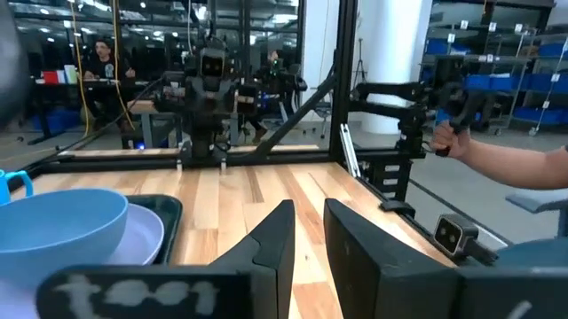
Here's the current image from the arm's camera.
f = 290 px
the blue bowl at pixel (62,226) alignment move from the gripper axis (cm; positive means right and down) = [-31, 15]
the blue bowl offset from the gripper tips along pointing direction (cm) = 23
